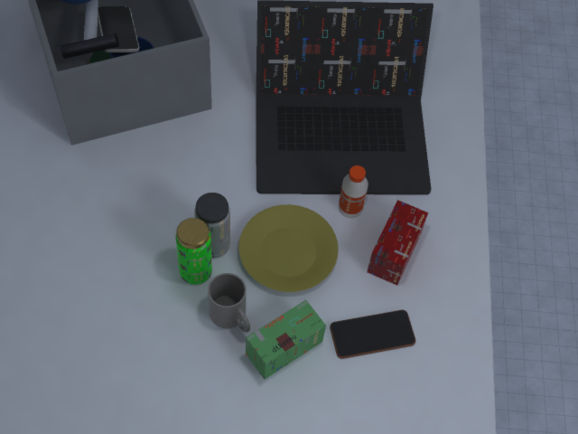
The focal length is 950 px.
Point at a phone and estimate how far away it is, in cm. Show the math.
Pixel: (118, 26)
Edges: (101, 32), (134, 26)
Span in the image = sqrt((134 - 101)^2 + (32 - 26)^2) = 34 px
Physical span: about 6.9 cm
Distance from the camera = focal length * physical span / span in the image = 950 * 6.9 / 34 = 192.8 cm
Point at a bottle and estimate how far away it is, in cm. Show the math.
Pixel: (353, 193)
Edges: (342, 189), (366, 194)
Span in the image = sqrt((366 - 342)^2 + (194 - 189)^2) = 25 px
Physical span: about 4.6 cm
Distance from the camera = focal length * physical span / span in the image = 950 * 4.6 / 25 = 174.8 cm
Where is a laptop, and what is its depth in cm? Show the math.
Pixel: (340, 96)
Edges: (255, 97), (420, 99)
Span in the image = sqrt((420 - 255)^2 + (99 - 97)^2) = 165 px
Physical span: about 35.0 cm
Distance from the camera = focal length * physical span / span in the image = 950 * 35.0 / 165 = 201.5 cm
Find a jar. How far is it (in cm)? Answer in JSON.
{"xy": [215, 221], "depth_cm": 169.3}
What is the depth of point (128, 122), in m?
1.93
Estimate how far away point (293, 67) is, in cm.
196.0
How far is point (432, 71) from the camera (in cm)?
207.4
